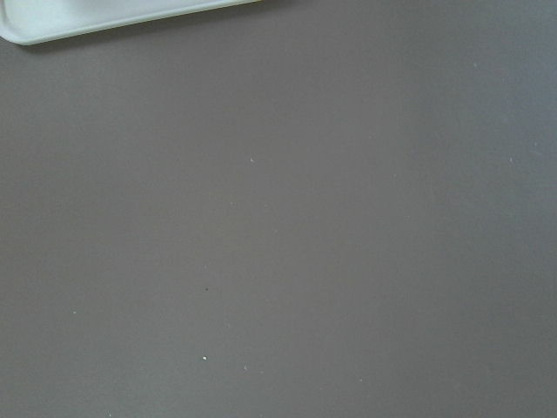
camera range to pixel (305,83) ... 14 inches
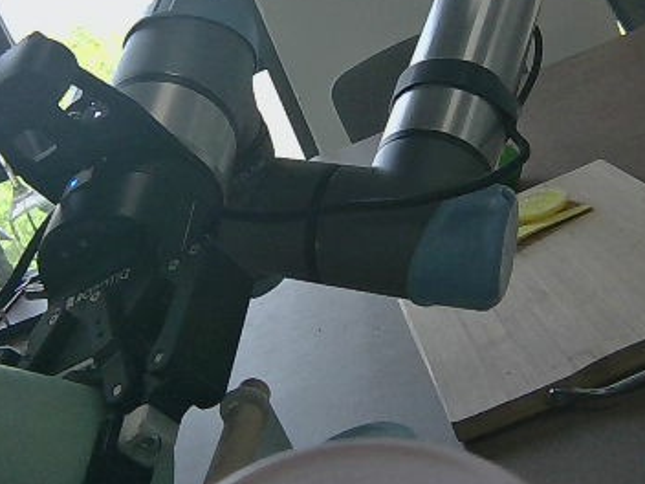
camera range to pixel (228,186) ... 17 inches
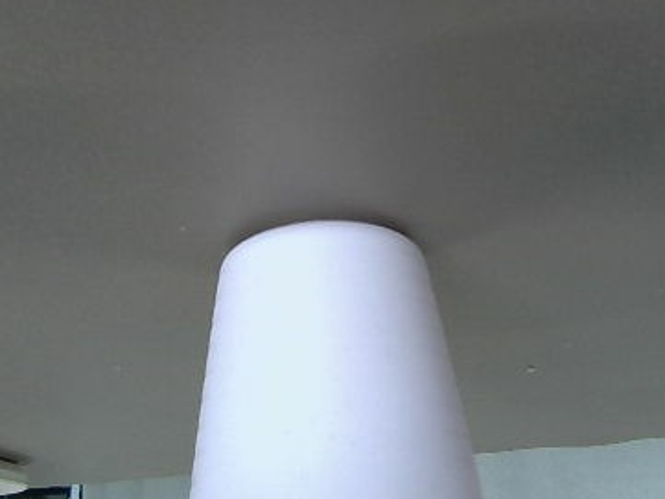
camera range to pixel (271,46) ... 6 inches
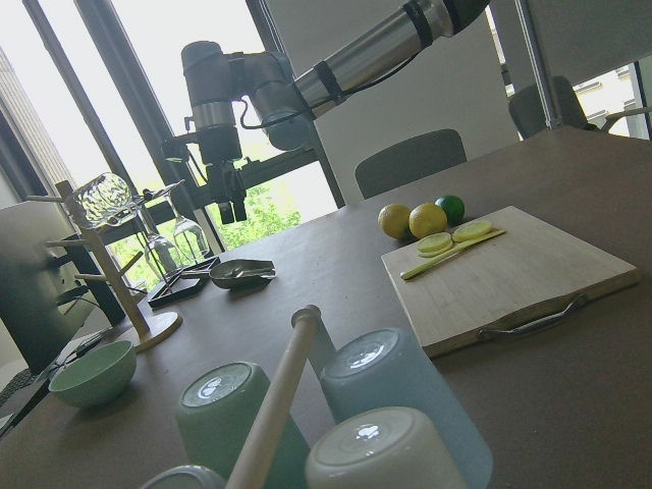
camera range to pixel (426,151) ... 73 inches
